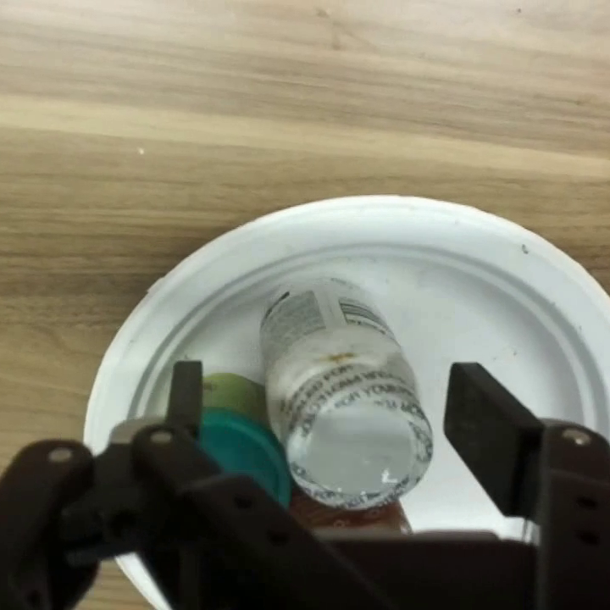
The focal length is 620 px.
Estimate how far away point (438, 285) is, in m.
0.234
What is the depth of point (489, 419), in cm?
14.1
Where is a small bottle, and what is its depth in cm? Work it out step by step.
Location: (352, 430)
Opposite edges: (268, 416), (411, 370)
Span in pixels = sqrt((411 - 268)^2 + (416 - 370)^2) = 150 px
Physical span: about 4.4 cm
Distance = focal length * physical span / span in pixels = 620 * 4.4 / 150 = 18.2 cm
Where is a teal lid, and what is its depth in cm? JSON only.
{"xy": [242, 446], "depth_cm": 19.9}
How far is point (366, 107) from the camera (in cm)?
22.0
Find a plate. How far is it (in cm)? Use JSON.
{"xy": [487, 299], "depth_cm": 23.3}
